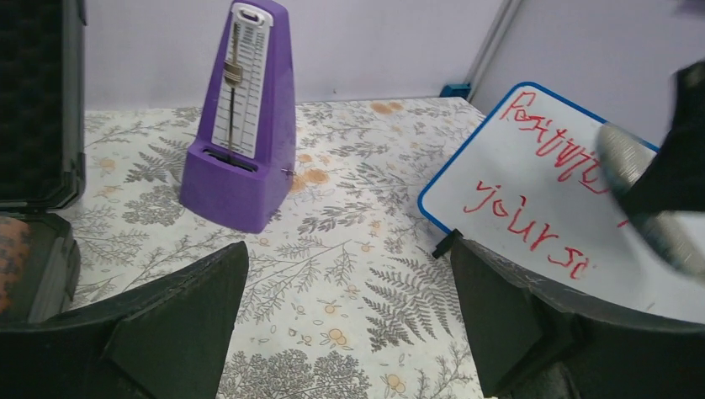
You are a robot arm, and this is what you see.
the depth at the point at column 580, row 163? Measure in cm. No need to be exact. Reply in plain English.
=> I'd say 40 cm.
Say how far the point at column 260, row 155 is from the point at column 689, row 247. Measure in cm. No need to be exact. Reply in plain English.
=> roughly 37 cm
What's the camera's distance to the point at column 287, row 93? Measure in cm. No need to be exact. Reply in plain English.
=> Approximately 34 cm.
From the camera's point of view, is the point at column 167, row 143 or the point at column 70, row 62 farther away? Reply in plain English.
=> That's the point at column 167, row 143.
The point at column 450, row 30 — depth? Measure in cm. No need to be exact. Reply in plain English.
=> The depth is 70 cm.
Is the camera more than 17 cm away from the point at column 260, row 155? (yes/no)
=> Yes.
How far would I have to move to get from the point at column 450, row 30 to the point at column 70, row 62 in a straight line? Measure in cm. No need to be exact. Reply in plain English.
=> About 63 cm.
